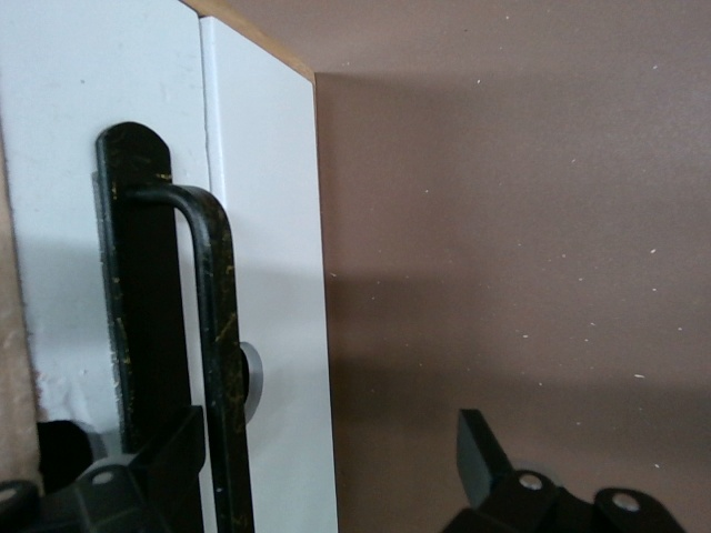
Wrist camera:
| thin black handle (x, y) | 218,323 |
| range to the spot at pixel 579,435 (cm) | 25.3 |
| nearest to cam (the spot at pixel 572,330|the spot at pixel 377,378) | spot at pixel 572,330 |
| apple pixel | not found |
